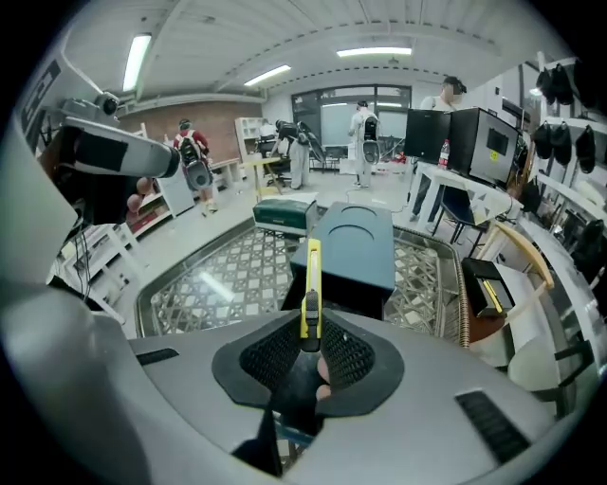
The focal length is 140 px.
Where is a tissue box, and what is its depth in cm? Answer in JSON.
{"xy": [284, 215], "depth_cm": 35.0}
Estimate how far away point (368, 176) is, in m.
2.60
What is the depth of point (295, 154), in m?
2.44
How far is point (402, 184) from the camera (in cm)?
281.4
